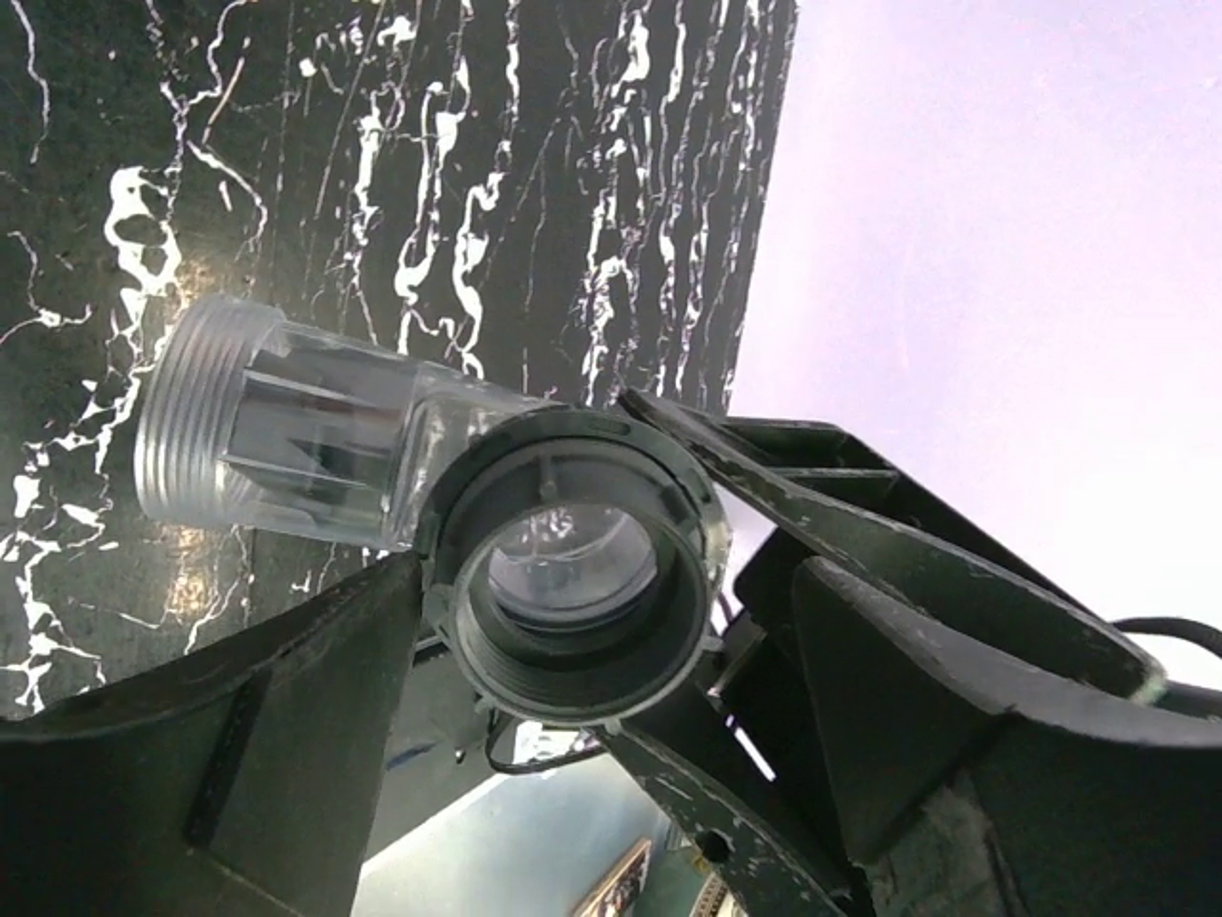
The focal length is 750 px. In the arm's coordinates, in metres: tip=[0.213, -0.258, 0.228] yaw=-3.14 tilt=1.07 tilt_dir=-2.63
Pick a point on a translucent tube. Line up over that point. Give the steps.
Translucent tube: at (287, 411)
Going straight down, the gripper lands at: (507, 528)
Offset right in the image ≈ -0.014 m
Offset up in the image ≈ 0.020 m
Image right, in the arm's axes = (cos(yaw), sin(yaw)) = (cos(-3.14), sin(-3.14)) = (-1.000, -0.002)
Image up, in the arm's axes = (-sin(yaw), cos(yaw)) = (0.002, -1.000)
Move = offset right × image right + offset up × image up = -0.014 × (-1.000, -0.002) + 0.020 × (0.002, -1.000) = (0.014, -0.020) m
Goal = tip + move = (0.213, -0.258) + (0.014, -0.020) = (0.227, -0.278) m
Distance to move = √(0.014² + (-0.020)²) = 0.024 m
Lined up to begin with (within 0.02 m)? 0.024 ≥ 0.02, so no
